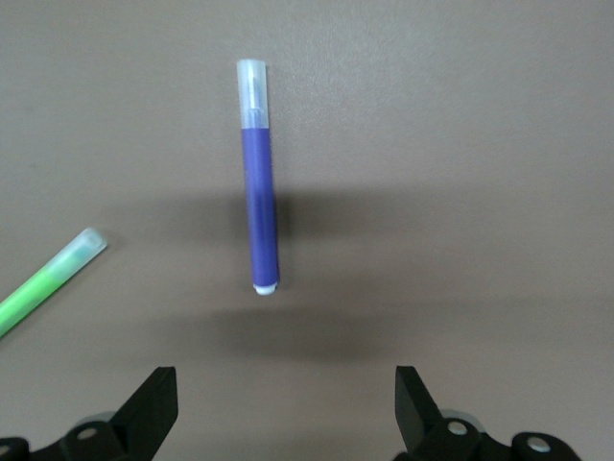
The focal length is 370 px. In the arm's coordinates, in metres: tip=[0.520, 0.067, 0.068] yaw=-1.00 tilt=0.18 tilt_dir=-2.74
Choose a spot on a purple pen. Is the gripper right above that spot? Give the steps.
Purple pen: at (259, 183)
Going straight down, the gripper lands at: (297, 301)
Error right in the picture ≈ -0.019 m
Error up in the picture ≈ 0.075 m
Picture right, in the arm's axes = (cos(yaw), sin(yaw)) = (cos(-1.00), sin(-1.00)) = (0.540, -0.841)
Picture up, in the arm's axes = (-sin(yaw), cos(yaw)) = (0.841, 0.540)
Move = error right × picture right + error up × picture up = -0.019 × (0.540, -0.841) + 0.075 × (0.841, 0.540) = (0.053, 0.056) m
Target = tip + move = (0.520, 0.067) + (0.053, 0.056) = (0.573, 0.123) m
Length of the move = √(0.053² + 0.056²) = 0.077 m
Lined up (within 0.02 m)? 0.077 ≥ 0.02, so no
